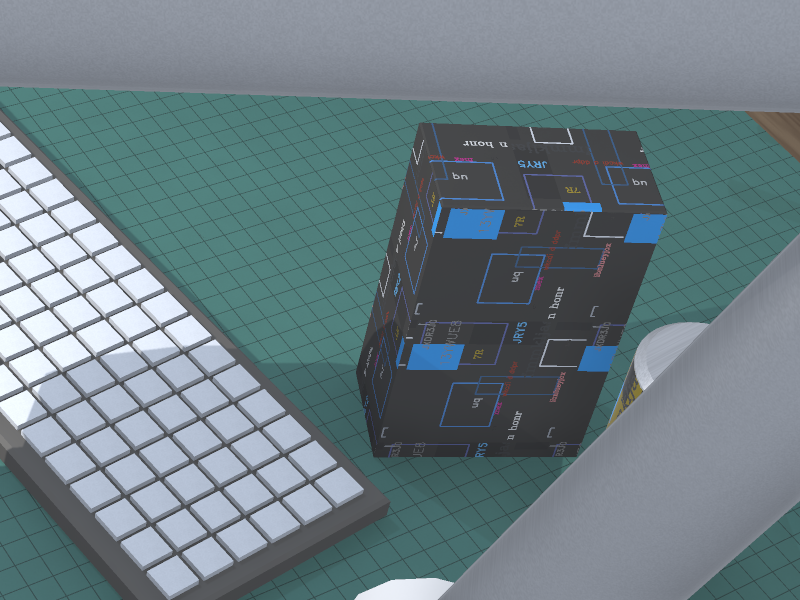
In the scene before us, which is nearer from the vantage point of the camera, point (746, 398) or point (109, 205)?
point (746, 398)

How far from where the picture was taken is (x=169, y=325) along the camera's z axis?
39.17 inches

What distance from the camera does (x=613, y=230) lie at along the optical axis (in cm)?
89.9

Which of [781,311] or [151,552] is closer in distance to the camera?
[781,311]

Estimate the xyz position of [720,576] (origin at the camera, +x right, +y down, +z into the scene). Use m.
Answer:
(0.150, 0.130, 0.970)

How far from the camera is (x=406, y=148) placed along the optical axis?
3.781ft

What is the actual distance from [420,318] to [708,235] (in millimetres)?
285

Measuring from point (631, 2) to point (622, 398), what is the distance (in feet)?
1.359

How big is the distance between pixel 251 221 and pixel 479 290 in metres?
0.210

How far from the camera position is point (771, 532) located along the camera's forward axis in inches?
39.22

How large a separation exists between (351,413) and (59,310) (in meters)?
0.148

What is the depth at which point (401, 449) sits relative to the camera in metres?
0.980

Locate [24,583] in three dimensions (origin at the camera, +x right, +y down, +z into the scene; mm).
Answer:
(-162, 122, 891)

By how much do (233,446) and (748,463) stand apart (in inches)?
15.66

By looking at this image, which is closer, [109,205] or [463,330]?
[463,330]

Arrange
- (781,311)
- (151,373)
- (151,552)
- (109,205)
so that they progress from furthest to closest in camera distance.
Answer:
1. (109,205)
2. (151,373)
3. (151,552)
4. (781,311)

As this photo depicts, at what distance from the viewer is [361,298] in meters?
1.059

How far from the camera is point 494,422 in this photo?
978 mm

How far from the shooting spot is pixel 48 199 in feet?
3.419

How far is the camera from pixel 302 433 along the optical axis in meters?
0.961

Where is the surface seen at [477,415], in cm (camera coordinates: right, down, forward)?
(3.6, 5.4, 97.2)

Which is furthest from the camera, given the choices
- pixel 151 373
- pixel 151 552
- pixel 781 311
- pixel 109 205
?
pixel 109 205

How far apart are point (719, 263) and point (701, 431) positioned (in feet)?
1.799
